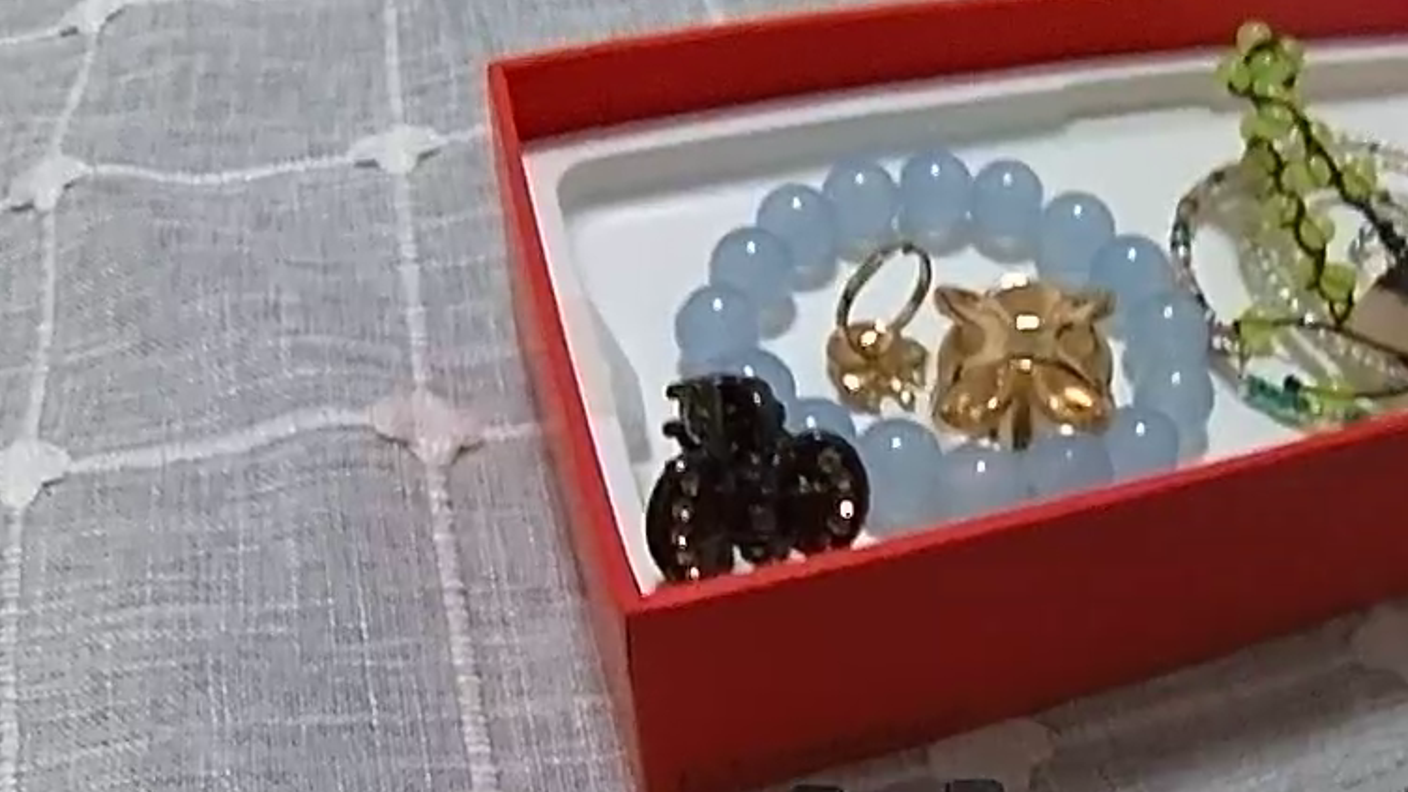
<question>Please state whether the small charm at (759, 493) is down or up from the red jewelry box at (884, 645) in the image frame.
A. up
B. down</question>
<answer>A</answer>
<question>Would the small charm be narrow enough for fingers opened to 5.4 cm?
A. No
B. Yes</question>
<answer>B</answer>
